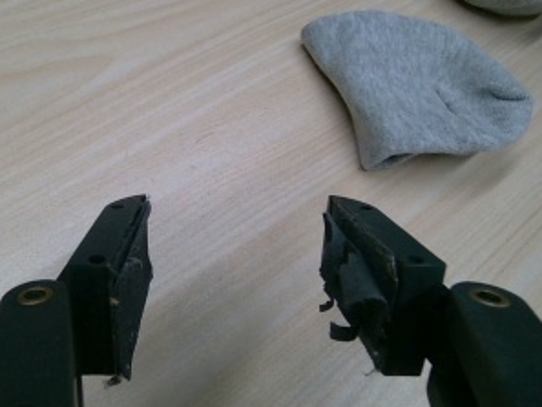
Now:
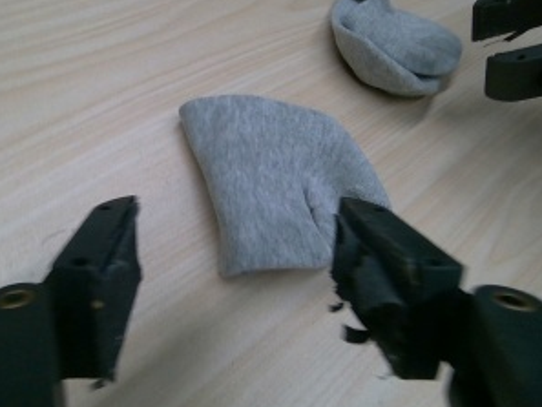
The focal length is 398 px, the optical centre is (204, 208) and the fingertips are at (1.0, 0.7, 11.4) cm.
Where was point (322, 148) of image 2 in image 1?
[446, 57]
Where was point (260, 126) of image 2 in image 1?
[385, 36]
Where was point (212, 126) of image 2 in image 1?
[338, 40]
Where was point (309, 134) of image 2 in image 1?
[432, 43]
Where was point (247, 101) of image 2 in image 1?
[370, 15]
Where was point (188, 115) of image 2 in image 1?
[313, 34]
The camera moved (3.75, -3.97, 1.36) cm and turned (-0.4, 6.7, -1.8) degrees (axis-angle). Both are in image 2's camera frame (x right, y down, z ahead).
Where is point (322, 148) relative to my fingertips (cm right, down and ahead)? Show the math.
In image 1: (446, 57)
Lens distortion: small
With the camera's turn undone = (446, 57) rotated by (0.4, -6.7, 1.8) degrees = (391, 70)
Shift in y = 70 - 148 = -78 px
Pixels from centre = 70 - 208 = -138 px
Depth = (focal length × move down - pixels from centre × move ahead) / shift = (398 × (-3.97) - (-138) × 1.36) / (-78) = (-1580.06 - (-187.68)) / (-78) = -1392.38 / (-78) = 17.9 cm
Right of the camera = (x - centre x) × depth / focal length = (322 - 204) × 17.9 / 398 = 5.3 cm
Down from the camera = (y - centre y) × depth / focal length = (148 - 208) × 17.9 / 398 = -2.7 cm
From the fingertips = (right, down, depth) - fingertips = (5.3, -2.7, 17.9) - (1.0, 0.7, 11.4) = (4.3, -3.4, 6.5) cm
Would the fingertips close on that exact spot? no
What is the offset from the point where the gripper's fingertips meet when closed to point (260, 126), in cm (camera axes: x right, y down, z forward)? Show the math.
In image 1: (385, 36)
Lens distortion: small
With the camera's turn undone = (385, 36) rotated by (0.4, -6.7, 1.8) degrees = (337, 45)
Shift in y = 45 - 126 = -81 px
Pixels from centre = 45 - 208 = -163 px
Depth = (focal length × move down - pixels from centre × move ahead) / shift = (398 × (-3.97) - (-163) × 1.36) / (-81) = (-1580.06 - (-221.68)) / (-81) = -1358.38 / (-81) = 16.8 cm
Right of the camera = (x - centre x) × depth / focal length = (260 - 204) × 16.8 / 398 = 2.4 cm
Down from the camera = (y - centre y) × depth / focal length = (126 - 208) × 16.8 / 398 = -3.5 cm
From the fingertips = (right, down, depth) - fingertips = (2.4, -3.5, 16.8) - (1.0, 0.7, 11.4) = (1.4, -4.2, 5.4) cm
Would the fingertips close on that exact spot? no
